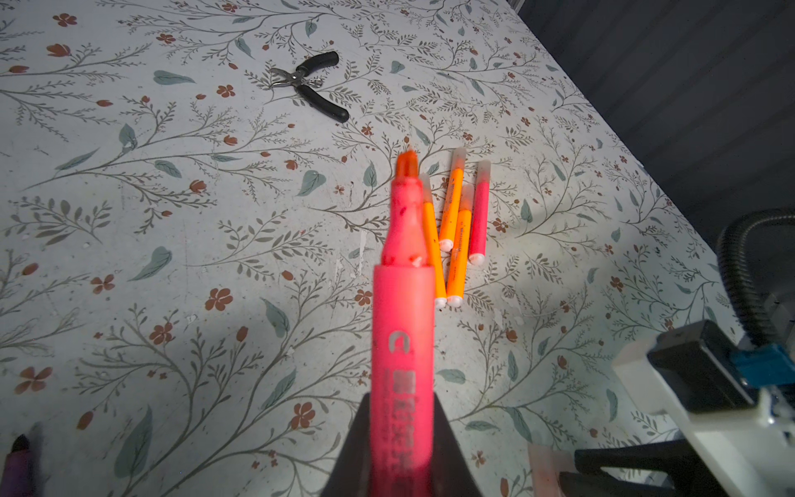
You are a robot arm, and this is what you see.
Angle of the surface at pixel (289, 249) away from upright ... 90 deg
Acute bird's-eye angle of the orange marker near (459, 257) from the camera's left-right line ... 76 deg
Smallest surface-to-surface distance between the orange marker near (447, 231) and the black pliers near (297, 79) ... 12 cm
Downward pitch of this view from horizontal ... 58 deg
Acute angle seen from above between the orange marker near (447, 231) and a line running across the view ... 76 deg
